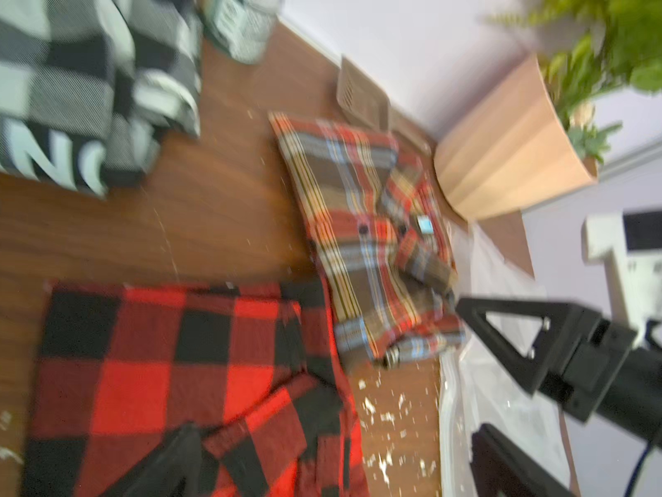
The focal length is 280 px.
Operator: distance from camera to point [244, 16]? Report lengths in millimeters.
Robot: Depth: 270mm.
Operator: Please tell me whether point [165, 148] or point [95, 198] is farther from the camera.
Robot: Point [165, 148], it's more distant.
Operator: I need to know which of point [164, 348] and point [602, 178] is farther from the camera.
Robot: Point [602, 178], I'd say.
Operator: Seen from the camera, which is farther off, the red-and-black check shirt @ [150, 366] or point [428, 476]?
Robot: Point [428, 476] sits farther back.
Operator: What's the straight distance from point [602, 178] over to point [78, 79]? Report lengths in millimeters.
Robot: That's roughly 847mm.
